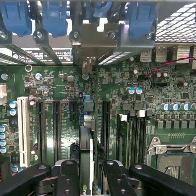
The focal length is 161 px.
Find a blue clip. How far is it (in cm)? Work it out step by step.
Location: (54, 16)
Edges: (42, 19), (65, 18)
Apparent size = √((65 - 42)² + (19 - 18)²) = 23 px
Real size ≈ 1.1 cm
Depth = focal length · real size / apparent size = 161 · 1.1 / 23 = 7.7 cm
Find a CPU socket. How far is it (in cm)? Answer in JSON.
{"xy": [174, 155], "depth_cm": 21.2}
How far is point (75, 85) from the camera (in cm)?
20.1
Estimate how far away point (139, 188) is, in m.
0.092
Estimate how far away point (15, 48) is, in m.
0.102
